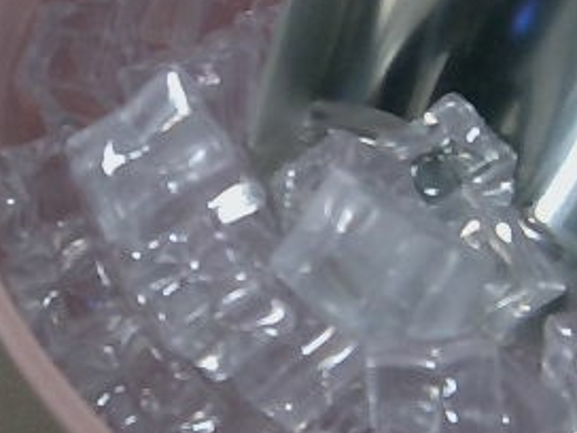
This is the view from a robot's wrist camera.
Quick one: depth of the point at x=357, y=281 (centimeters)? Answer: 18.1 centimeters
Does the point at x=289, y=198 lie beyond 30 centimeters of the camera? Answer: no
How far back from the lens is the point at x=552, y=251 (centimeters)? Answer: 19.4 centimeters
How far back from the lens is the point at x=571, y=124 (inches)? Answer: 7.9 inches
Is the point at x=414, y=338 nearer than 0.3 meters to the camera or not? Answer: yes
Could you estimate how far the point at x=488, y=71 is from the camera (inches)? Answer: 8.1 inches
